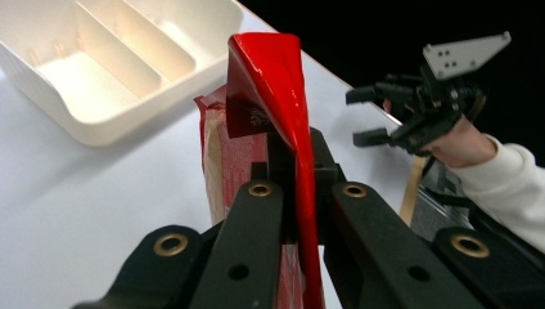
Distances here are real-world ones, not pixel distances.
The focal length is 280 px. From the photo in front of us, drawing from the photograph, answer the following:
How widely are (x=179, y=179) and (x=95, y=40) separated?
18.2 cm

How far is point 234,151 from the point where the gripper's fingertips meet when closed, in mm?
56

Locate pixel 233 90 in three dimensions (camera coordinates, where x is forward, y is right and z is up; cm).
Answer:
(11.7, -1.7, 2.7)

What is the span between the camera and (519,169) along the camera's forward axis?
364mm

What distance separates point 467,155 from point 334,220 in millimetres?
369

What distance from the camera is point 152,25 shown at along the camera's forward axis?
311 millimetres

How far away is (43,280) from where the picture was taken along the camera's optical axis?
0.208 meters

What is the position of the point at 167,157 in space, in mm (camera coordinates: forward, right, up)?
(299, -113, -3)

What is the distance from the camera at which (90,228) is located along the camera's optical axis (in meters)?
0.237

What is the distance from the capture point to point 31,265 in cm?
20.9

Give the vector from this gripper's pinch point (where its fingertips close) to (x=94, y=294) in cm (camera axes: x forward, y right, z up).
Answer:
(10.6, -14.3, -11.2)

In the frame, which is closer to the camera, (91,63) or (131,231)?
(131,231)

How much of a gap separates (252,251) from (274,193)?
24 millimetres

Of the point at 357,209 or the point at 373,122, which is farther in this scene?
the point at 373,122

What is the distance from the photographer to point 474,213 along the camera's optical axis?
440 mm

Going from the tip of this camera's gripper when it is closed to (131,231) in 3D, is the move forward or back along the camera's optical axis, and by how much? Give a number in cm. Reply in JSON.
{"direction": "forward", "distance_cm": 14.0}

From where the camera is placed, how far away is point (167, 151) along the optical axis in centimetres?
30.4

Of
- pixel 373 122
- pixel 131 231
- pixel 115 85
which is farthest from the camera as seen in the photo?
pixel 373 122

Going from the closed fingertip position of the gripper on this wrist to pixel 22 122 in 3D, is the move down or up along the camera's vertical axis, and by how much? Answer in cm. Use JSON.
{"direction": "up", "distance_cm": 2.5}

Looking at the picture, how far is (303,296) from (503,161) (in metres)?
0.409

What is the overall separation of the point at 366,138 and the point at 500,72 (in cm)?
80.5

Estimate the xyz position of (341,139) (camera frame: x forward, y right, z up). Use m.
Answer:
(0.429, 0.105, 0.023)

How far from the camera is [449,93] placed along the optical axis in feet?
1.021

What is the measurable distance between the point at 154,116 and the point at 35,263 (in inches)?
6.78

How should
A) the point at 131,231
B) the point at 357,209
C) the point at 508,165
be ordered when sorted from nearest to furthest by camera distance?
the point at 357,209
the point at 131,231
the point at 508,165

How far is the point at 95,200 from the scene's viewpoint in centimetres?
25.0

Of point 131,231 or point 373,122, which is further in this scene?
point 373,122
